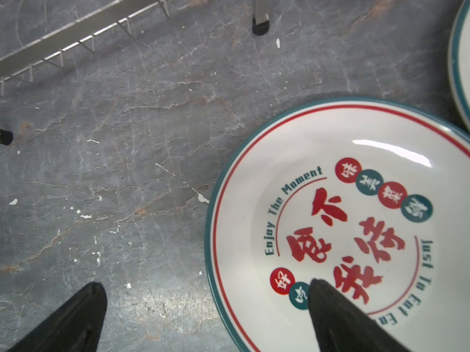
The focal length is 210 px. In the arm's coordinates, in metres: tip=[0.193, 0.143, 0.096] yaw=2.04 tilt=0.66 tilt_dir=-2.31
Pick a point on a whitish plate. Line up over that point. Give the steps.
Whitish plate: at (357, 188)
Spot straight below the gripper: (229, 253)
Offset right in the image ≈ 0.098 m
Offset up in the image ≈ 0.047 m
Image right, in the arm's axes = (cos(yaw), sin(yaw)) = (cos(2.04), sin(2.04)) = (-0.452, 0.892)
Image up, in the arm's axes = (-sin(yaw), cos(yaw)) = (-0.892, -0.452)
Move = offset right · image right + offset up · image up = 0.098 · (-0.452, 0.892) + 0.047 · (-0.892, -0.452) = (-0.086, 0.066) m
Target = tip + move = (0.193, 0.143) + (-0.086, 0.066) = (0.107, 0.209) m
Distance to move = √((-0.086)² + 0.066²) = 0.108 m
Lined up before moving (within 0.02 m)? 0.108 ≥ 0.02, so no
